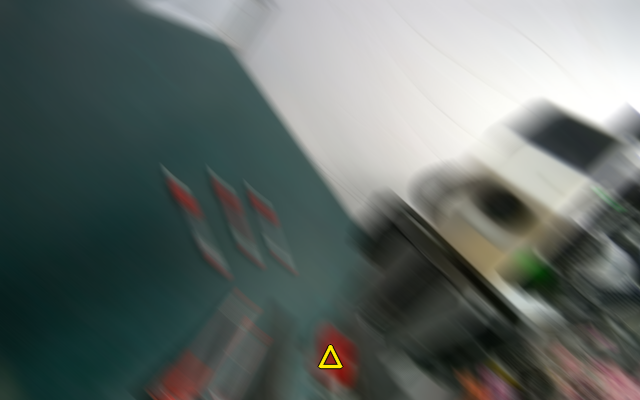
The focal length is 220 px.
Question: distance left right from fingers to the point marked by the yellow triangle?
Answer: 0.5 cm right

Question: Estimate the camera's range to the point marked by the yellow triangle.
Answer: 8.5 cm

